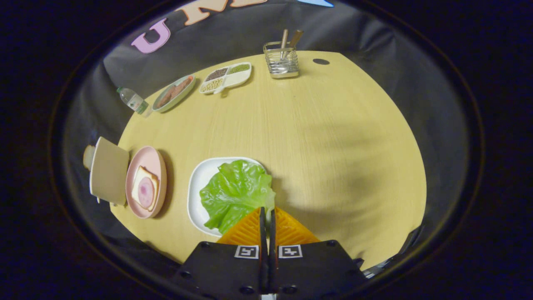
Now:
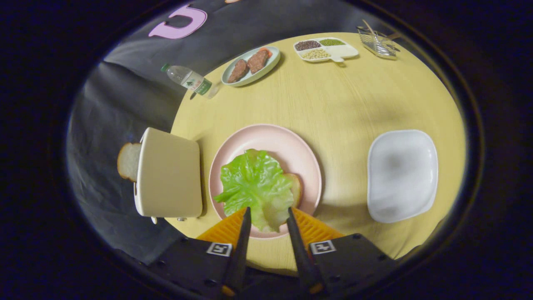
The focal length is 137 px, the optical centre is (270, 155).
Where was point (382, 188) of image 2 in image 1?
[198, 204]
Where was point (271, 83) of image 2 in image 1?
[174, 113]
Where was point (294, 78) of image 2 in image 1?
[186, 110]
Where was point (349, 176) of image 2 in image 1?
[181, 189]
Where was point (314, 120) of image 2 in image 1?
[178, 146]
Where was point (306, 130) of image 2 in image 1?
[171, 153]
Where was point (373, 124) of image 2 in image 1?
[209, 151]
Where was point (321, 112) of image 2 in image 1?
[183, 140]
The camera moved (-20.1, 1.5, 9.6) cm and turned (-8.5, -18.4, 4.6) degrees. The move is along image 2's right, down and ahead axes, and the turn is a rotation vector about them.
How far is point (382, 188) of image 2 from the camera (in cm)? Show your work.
In image 1: (198, 204)
Lens distortion: too large to triangulate
Depth ≈ 13.6 cm
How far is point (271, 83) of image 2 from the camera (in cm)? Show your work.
In image 1: (174, 113)
Lens distortion: too large to triangulate
Depth ≈ 29.2 cm
